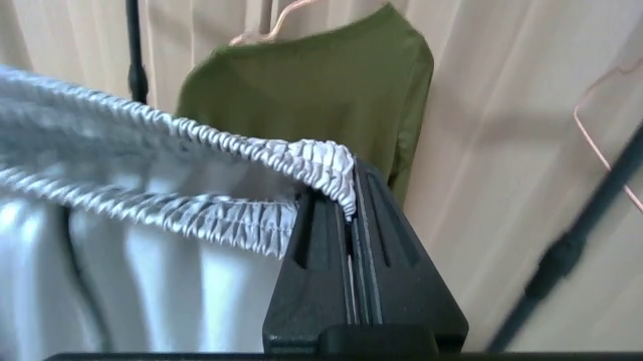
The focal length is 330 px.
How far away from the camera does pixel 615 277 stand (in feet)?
1.947

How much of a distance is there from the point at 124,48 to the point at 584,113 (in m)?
0.906

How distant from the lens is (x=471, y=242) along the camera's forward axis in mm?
667

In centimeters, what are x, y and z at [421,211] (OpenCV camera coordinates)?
(20.3, 6.1, 67.2)

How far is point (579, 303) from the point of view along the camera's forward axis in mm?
641

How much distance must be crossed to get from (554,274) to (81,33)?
1.003 metres

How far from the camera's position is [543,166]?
552 millimetres

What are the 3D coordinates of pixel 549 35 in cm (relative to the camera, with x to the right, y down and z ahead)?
(32.2, -20.9, 46.1)

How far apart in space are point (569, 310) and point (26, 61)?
4.695 feet

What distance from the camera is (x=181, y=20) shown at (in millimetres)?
639

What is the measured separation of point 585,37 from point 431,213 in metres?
0.372

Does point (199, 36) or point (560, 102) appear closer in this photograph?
point (560, 102)

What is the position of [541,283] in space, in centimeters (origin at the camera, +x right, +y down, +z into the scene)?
(26.0, 12.2, 38.7)

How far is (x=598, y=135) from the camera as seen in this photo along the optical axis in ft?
1.651

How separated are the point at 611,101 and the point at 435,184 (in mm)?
286

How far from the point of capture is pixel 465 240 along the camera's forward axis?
67.0 cm

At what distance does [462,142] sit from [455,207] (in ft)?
0.448

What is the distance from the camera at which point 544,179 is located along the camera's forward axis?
0.561 m

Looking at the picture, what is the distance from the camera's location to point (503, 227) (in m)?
0.628

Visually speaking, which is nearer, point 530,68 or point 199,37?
point 530,68

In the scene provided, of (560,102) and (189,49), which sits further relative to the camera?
(189,49)
